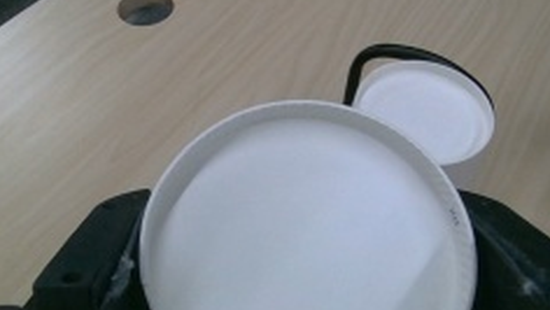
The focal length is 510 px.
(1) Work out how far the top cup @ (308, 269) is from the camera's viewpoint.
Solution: 8.3 cm
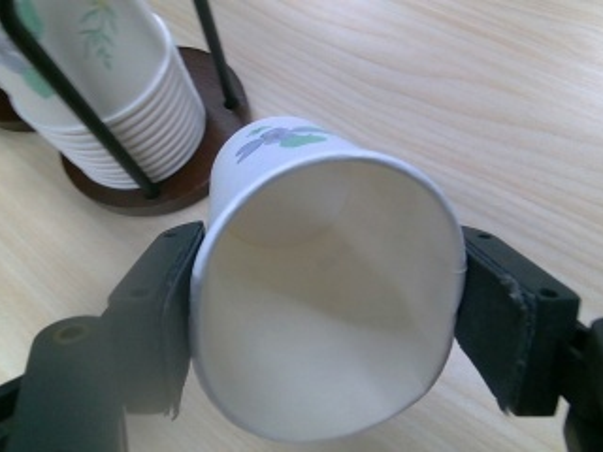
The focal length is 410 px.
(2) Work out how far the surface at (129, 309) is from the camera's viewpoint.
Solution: 6.5 cm
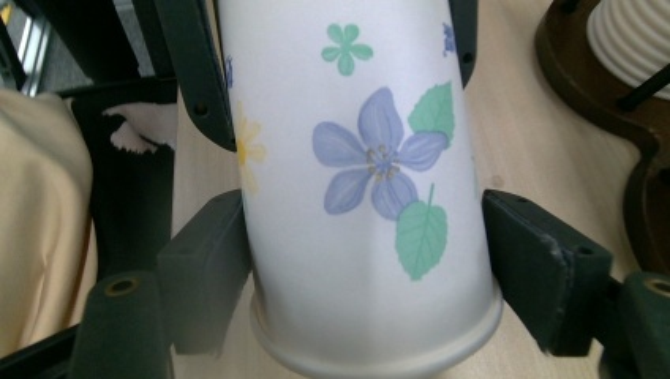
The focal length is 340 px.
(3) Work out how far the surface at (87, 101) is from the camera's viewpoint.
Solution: 29.1 cm
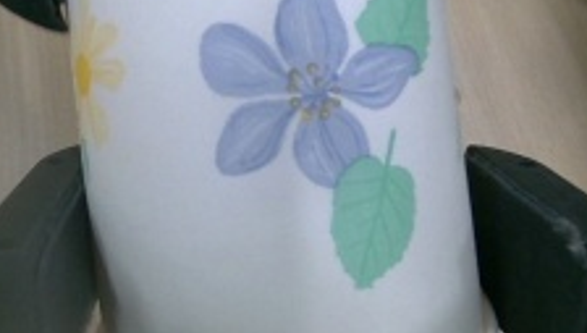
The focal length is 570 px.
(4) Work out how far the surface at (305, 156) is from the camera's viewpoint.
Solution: 6.1 cm
